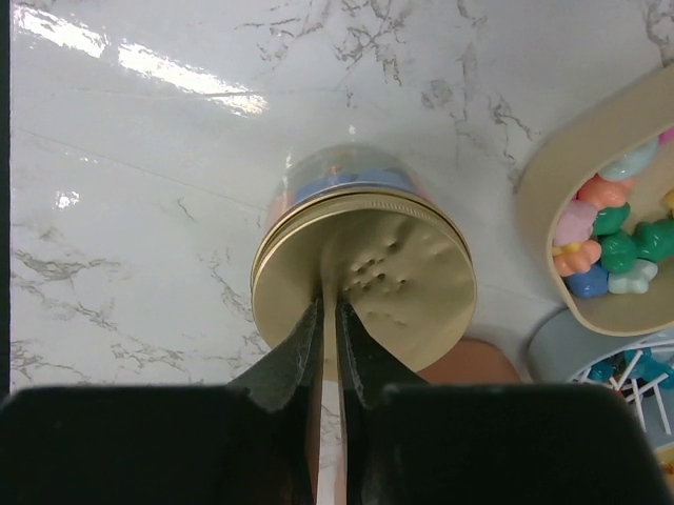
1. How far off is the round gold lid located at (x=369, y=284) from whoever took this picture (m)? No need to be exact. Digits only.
0.15
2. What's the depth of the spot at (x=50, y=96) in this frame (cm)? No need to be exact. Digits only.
17
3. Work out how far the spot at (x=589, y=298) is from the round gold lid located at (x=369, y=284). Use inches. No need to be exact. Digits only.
5
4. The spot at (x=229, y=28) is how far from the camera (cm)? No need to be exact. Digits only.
16
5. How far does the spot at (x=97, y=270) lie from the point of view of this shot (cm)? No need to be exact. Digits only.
22
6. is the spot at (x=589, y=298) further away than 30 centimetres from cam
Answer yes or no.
no
